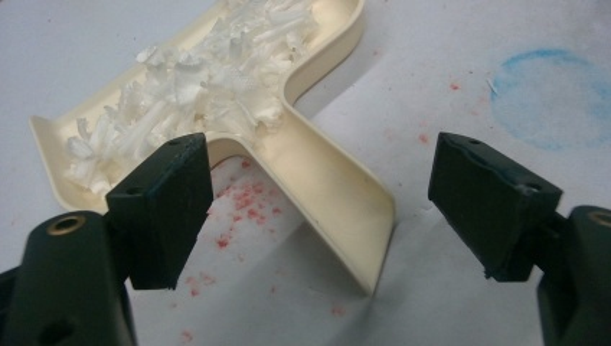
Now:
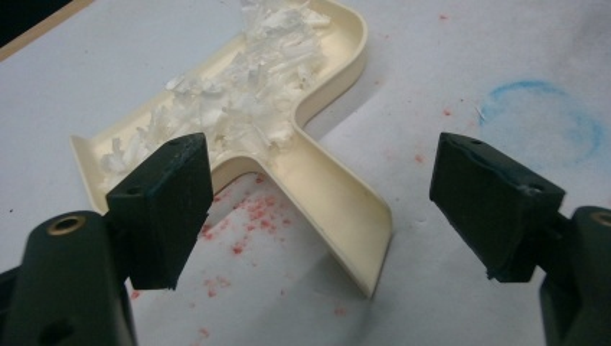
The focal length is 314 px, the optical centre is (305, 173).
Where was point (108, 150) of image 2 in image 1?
[74, 132]
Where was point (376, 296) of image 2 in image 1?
[378, 293]
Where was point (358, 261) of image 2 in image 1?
[357, 255]
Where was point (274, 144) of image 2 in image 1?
[261, 124]
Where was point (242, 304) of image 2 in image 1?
[229, 304]
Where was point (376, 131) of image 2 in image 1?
[376, 108]
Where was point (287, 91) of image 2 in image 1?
[275, 63]
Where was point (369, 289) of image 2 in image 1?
[370, 286]
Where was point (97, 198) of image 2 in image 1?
[61, 186]
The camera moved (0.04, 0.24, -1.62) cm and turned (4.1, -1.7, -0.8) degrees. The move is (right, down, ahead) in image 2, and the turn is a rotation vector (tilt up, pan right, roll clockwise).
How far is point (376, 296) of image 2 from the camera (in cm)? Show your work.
In image 1: (378, 293)
Lens distortion: small
Corrected for the turn = (378, 293) rotated by (-4.1, 1.7, 0.8) degrees = (388, 322)
Shift in y = 322 − 296 = 26 px
Pixels from centre = 322 − 173 = 149 px
Depth = (focal length × move down − pixels from centre × move ahead) / shift = (314 × 0.24 − 149 × (-1.62)) / 26 = (75.36 − (-241.38)) / 26 = 316.74 / 26 = 12.2 cm
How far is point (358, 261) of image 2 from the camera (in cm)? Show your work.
In image 1: (357, 255)
Lens distortion: small
Corrected for the turn = (357, 255) rotated by (-4.1, 1.7, 0.8) degrees = (367, 281)
Shift in y = 281 − 261 = 20 px
Pixels from centre = 281 − 173 = 108 px
Depth = (focal length × move down − pixels from centre × move ahead) / shift = (314 × 0.24 − 108 × (-1.62)) / 20 = (75.36 − (-174.96)) / 20 = 250.32 / 20 = 12.5 cm
